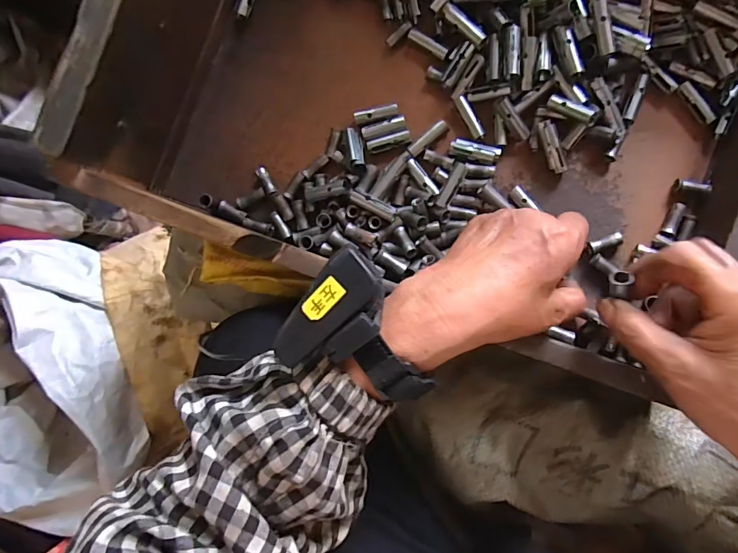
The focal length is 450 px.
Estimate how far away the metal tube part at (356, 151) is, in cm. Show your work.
Opposite edges: (353, 127), (358, 174)
Actual size ≈ 3.9 cm
Size in pixels = √((358 - 353)² + (174 - 127)²) = 47 px
Depth = focal length × actual size / size in pixels = 450 × 3.9 / 47 = 37.3 cm
